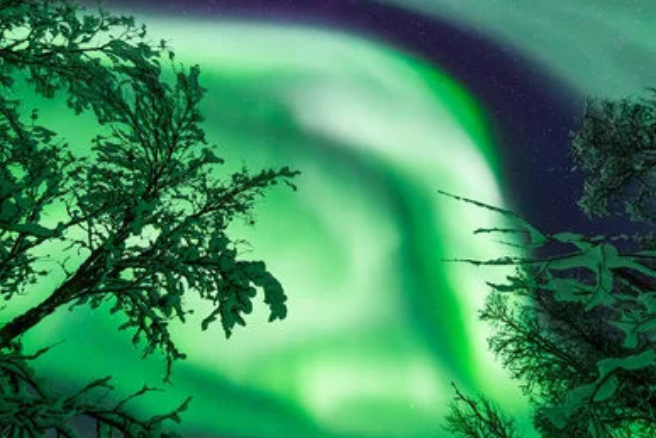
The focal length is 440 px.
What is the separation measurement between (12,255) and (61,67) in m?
1.74

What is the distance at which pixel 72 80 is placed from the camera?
3.91 m

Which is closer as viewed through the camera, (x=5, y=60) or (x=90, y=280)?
(x=5, y=60)

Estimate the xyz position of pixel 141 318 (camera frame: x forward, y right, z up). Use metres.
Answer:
(4.26, -1.72, -0.91)

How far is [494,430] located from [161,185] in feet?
27.9

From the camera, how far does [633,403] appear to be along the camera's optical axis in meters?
5.82

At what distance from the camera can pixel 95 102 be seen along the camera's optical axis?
422cm

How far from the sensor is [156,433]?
103 inches

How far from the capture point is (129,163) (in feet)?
15.5

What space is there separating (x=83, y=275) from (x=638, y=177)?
9.15 metres

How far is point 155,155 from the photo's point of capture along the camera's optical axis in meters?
5.06

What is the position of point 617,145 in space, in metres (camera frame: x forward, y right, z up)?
(7.74, 5.45, 1.40)

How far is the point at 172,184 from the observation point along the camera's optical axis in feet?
17.4

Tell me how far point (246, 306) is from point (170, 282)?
721 millimetres

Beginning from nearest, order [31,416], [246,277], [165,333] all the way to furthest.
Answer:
[31,416] < [246,277] < [165,333]

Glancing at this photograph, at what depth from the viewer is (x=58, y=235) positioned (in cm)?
196

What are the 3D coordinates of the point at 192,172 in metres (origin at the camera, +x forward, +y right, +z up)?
(5.31, -1.60, 0.58)

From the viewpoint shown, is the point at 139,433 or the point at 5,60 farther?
the point at 5,60

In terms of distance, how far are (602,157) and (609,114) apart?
837 mm

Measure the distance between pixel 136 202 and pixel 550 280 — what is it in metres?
4.01

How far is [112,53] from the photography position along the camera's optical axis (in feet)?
12.6

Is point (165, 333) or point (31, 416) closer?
point (31, 416)

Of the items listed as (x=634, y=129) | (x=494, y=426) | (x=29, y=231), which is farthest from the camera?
(x=494, y=426)
